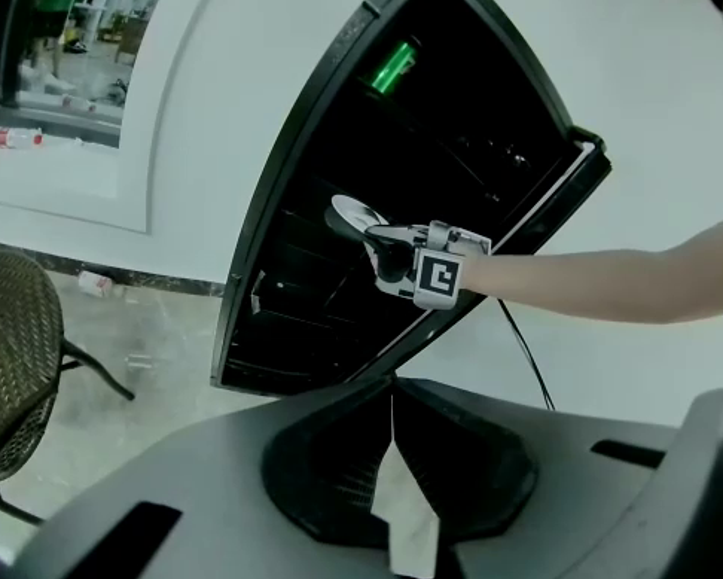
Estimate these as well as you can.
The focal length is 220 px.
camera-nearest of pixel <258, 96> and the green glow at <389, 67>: green glow at <389, 67>
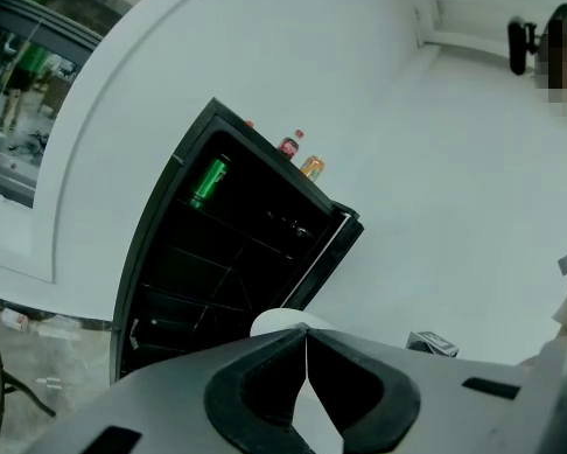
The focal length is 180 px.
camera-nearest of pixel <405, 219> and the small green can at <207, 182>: small green can at <207, 182>
